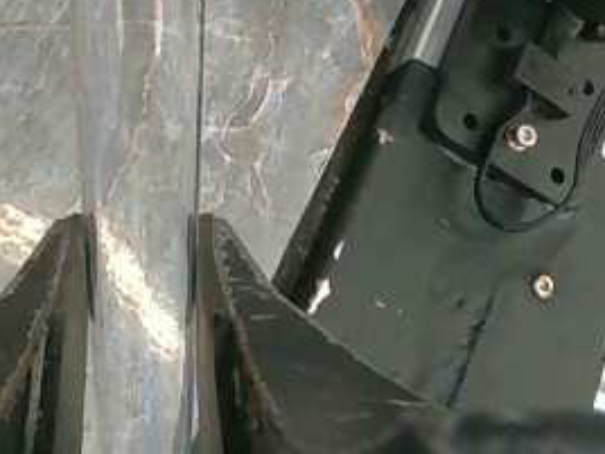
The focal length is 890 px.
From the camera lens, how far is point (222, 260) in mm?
123

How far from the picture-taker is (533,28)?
1.163ft

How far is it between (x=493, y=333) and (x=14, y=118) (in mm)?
182

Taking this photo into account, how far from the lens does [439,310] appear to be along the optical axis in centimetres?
32.5

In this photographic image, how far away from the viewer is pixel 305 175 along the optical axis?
0.313 meters

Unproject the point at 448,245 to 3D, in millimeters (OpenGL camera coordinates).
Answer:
(50, -6, -330)

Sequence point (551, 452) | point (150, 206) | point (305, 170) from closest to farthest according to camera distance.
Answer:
point (551, 452) < point (150, 206) < point (305, 170)

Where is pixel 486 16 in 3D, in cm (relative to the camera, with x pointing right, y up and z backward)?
(6.9, 8.1, -34.7)

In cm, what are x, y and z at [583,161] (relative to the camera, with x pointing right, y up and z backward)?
(10.3, 2.5, -34.9)

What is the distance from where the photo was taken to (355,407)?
0.255 ft

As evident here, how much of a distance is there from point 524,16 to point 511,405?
14.5 centimetres

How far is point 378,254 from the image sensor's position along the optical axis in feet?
1.045

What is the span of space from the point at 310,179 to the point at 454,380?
0.085 metres

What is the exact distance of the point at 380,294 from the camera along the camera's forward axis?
317mm

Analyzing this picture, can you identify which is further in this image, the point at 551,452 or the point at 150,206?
the point at 150,206

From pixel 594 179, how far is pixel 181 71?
0.847ft

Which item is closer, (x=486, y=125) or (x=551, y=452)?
(x=551, y=452)

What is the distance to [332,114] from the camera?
1.055 feet

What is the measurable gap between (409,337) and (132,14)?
0.213 metres

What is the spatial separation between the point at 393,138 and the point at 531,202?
0.057m

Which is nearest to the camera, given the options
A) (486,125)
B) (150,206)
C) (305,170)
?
(150,206)

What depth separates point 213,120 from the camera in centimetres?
30.1
